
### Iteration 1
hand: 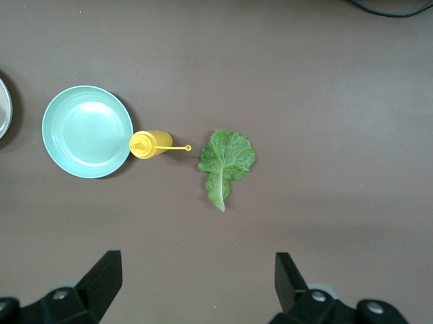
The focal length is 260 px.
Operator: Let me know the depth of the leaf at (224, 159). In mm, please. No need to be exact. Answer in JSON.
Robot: {"result_mm": 568}

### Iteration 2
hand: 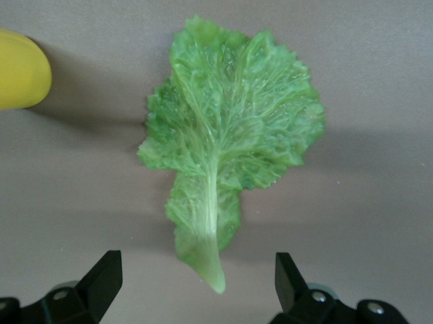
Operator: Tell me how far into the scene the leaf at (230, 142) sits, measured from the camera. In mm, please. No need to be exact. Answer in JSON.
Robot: {"result_mm": 170}

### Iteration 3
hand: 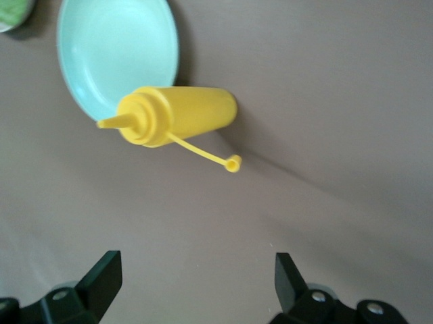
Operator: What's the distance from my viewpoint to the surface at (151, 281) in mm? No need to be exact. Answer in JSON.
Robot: {"result_mm": 458}
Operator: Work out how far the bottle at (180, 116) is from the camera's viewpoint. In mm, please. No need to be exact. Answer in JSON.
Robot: {"result_mm": 206}
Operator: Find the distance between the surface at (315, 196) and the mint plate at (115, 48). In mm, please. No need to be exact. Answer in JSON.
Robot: {"result_mm": 326}
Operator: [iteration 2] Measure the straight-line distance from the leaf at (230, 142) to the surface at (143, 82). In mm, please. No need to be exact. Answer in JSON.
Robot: {"result_mm": 72}
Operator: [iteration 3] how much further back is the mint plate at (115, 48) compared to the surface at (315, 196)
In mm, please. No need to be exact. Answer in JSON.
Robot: {"result_mm": 59}

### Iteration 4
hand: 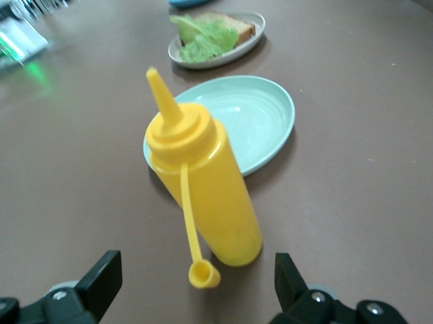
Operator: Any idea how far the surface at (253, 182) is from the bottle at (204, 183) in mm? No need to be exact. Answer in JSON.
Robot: {"result_mm": 152}
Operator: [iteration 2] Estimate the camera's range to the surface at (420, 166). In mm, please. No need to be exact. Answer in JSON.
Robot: {"result_mm": 193}
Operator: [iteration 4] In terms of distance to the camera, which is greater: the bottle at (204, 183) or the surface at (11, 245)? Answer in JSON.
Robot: {"result": "surface at (11, 245)"}
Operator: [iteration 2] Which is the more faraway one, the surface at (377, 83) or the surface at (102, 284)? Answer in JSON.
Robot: {"result": "surface at (377, 83)"}
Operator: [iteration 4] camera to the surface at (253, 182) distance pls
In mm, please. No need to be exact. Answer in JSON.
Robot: {"result_mm": 288}
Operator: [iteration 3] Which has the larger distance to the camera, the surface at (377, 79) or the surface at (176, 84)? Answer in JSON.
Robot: {"result": "surface at (176, 84)"}
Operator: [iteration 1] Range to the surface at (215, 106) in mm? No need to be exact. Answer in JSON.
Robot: {"result_mm": 569}
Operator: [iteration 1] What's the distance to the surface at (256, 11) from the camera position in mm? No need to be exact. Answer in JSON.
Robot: {"result_mm": 541}
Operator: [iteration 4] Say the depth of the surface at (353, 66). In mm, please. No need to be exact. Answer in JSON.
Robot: {"result_mm": 375}
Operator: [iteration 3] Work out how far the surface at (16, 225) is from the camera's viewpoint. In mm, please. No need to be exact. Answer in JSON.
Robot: {"result_mm": 604}
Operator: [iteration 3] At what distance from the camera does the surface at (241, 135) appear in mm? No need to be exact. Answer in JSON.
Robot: {"result_mm": 320}
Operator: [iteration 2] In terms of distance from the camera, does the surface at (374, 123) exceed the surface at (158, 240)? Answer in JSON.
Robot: {"result": false}
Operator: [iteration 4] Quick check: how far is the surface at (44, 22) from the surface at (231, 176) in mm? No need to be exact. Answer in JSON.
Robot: {"result_mm": 1526}
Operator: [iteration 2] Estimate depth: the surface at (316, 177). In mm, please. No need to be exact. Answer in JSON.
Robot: {"result_mm": 197}
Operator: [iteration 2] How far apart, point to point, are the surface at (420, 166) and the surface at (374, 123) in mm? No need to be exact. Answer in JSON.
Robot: {"result_mm": 51}
